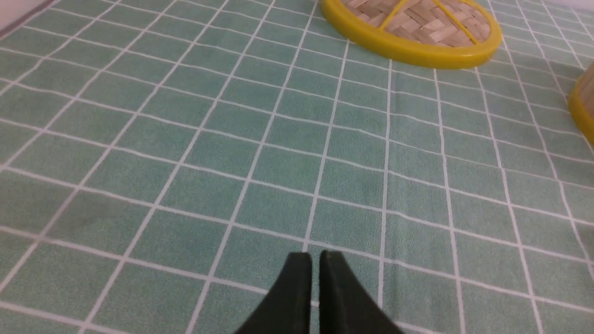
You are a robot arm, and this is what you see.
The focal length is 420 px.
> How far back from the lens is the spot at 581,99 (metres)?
around 0.419 metres
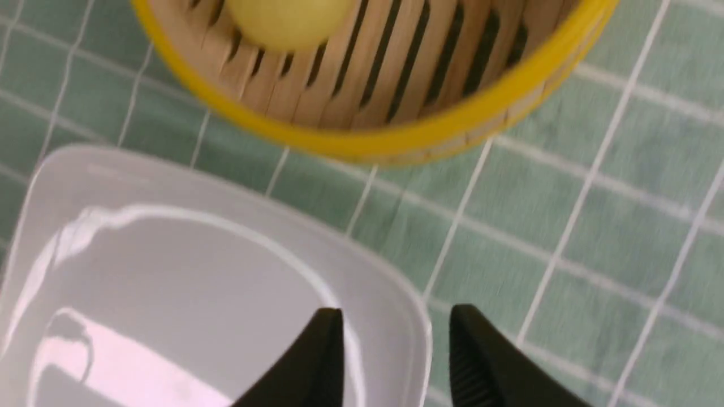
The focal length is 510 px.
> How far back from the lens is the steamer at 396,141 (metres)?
around 0.190 metres
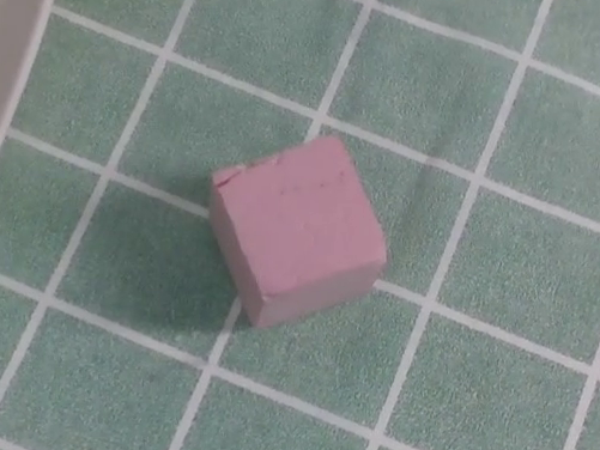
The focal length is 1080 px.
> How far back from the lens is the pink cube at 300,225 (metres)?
around 0.273 metres
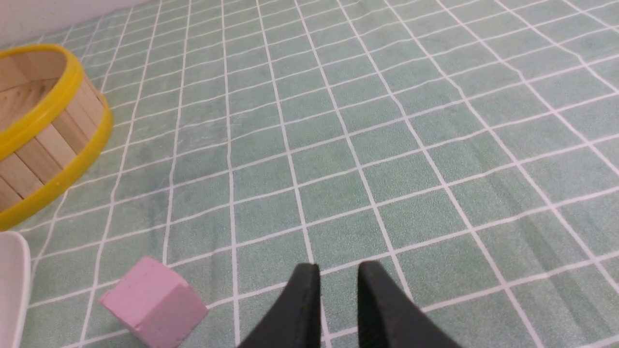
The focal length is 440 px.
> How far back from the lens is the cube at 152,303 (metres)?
around 0.233 metres
